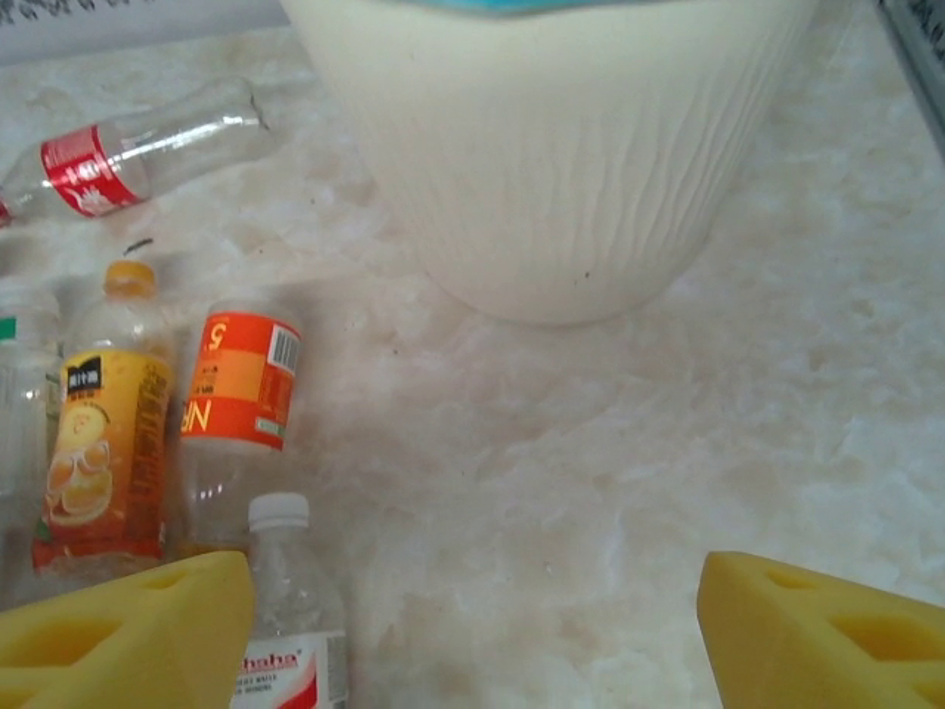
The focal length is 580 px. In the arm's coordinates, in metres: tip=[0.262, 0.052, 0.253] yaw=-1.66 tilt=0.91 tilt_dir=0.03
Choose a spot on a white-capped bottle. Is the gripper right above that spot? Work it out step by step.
White-capped bottle: pixel (297, 653)
Going straight down, the gripper lands at: (544, 621)
Error right in the picture ~ -0.111 m
Error up in the picture ~ -0.014 m
Picture right, in the arm's axes = (cos(yaw), sin(yaw)) = (cos(-1.66), sin(-1.66)) = (-0.089, -0.996)
Picture up, in the arm's axes = (-sin(yaw), cos(yaw)) = (0.996, -0.089)
Move = error right * picture right + error up * picture up = -0.111 * (-0.089, -0.996) + (-0.014) * (0.996, -0.089) = (-0.004, 0.112) m
Target = tip + move = (0.262, 0.052) + (-0.004, 0.112) = (0.258, 0.164) m
Length of the move = sqrt((-0.004)**2 + 0.112**2) = 0.112 m
Lined up (within 0.02 m)? 0.112 >= 0.02, so no
